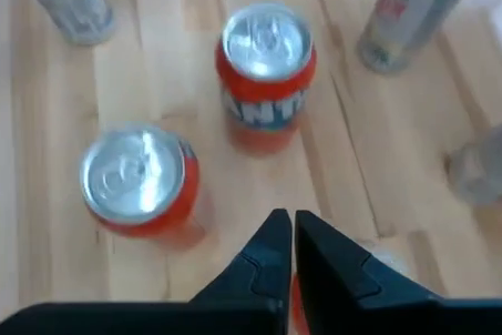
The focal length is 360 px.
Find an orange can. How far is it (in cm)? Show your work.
Pixel: (147, 201)
Endpoints: (136, 236), (162, 129)
Size in pixels = √((162 − 136)² + (236 − 129)²) = 110 px
Actual size ≈ 5.8 cm
Depth = focal length × actual size ÷ size in pixels = 360 × 5.8 ÷ 110 = 19.0 cm
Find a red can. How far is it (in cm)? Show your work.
Pixel: (265, 52)
Endpoints: (222, 86), (315, 69)
Size in pixels = √((315 − 222)² + (86 − 69)²) = 95 px
Actual size ≈ 5.9 cm
Depth = focal length × actual size ÷ size in pixels = 360 × 5.9 ÷ 95 = 22.4 cm
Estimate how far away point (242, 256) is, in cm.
7.4
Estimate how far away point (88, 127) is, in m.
0.323
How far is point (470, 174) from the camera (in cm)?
29.0
